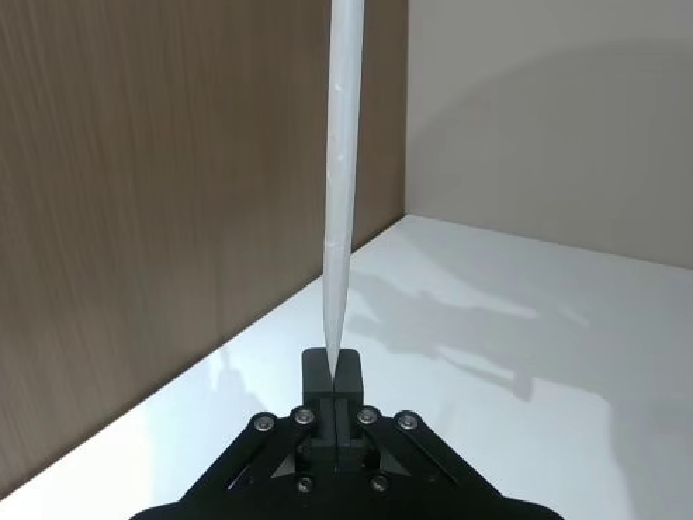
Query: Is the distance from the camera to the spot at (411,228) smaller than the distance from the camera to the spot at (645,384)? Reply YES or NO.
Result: NO
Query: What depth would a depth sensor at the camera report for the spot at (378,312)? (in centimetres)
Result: 56.4 cm
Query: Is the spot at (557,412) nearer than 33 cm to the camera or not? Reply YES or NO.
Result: NO
